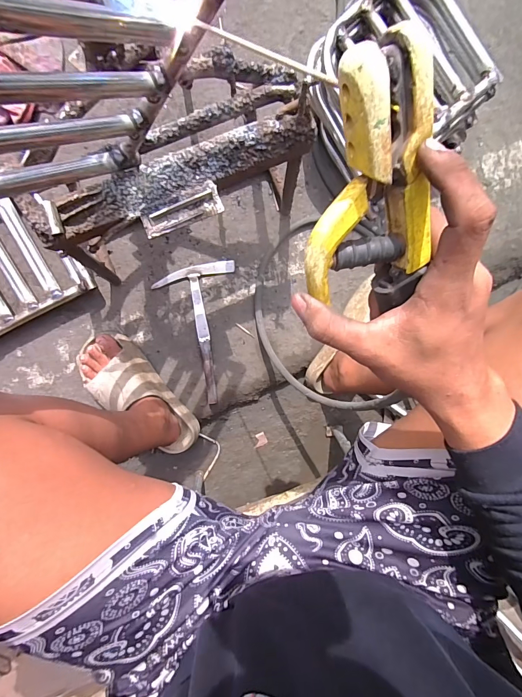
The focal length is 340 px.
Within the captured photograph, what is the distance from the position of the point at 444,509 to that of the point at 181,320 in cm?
56.0

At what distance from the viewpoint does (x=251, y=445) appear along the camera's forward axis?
82.9cm

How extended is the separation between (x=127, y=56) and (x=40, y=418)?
1.495 feet

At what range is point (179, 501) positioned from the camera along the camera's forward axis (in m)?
0.395

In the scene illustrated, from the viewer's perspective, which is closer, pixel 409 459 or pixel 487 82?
pixel 409 459

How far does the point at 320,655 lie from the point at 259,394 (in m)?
0.568

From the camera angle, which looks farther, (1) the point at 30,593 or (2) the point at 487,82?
(2) the point at 487,82

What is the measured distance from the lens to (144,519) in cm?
34.1

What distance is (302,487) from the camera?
0.557m

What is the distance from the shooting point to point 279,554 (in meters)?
0.394

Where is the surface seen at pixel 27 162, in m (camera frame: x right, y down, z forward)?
(-0.293, -0.233, 0.431)

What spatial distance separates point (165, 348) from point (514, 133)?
0.871 meters

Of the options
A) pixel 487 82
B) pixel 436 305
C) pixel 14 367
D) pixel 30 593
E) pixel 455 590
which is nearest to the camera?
pixel 436 305

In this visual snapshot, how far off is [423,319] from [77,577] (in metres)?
0.326

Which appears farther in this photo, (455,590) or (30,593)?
(455,590)

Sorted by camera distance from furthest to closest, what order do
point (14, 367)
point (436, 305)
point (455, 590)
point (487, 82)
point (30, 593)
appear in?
1. point (14, 367)
2. point (487, 82)
3. point (455, 590)
4. point (30, 593)
5. point (436, 305)

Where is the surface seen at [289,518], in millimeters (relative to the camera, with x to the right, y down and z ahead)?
(35, 209, 423)

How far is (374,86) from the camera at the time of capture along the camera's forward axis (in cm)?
15.3

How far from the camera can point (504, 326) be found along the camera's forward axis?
0.334m

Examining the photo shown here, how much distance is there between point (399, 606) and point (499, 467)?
0.135m

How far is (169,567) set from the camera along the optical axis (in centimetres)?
33.8

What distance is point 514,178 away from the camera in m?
0.746

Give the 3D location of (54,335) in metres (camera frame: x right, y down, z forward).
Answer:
(-0.419, -0.025, 0.697)
